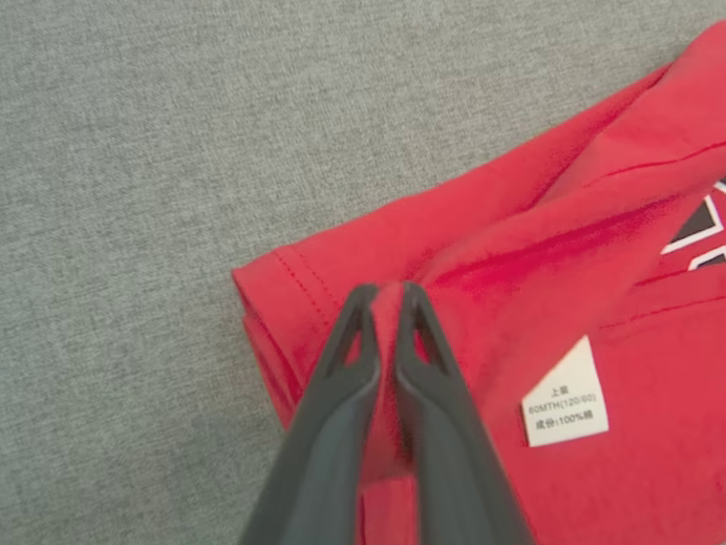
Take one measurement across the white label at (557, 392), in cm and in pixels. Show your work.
True size ≈ 2.6 cm
Endpoints: (523, 400), (599, 383)
Size in the image = sqrt((599 - 523)^2 + (400 - 383)^2) = 78 px
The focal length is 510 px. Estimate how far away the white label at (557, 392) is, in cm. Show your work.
Distance from the camera = focal length * true size / size in the image = 510 * 2.6 / 78 = 17.0 cm
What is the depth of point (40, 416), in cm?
14.3
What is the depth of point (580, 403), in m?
0.163
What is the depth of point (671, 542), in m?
0.163
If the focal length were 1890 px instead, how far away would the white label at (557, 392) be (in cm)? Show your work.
Distance from the camera = focal length * true size / size in the image = 1890 * 2.6 / 78 = 63.0 cm
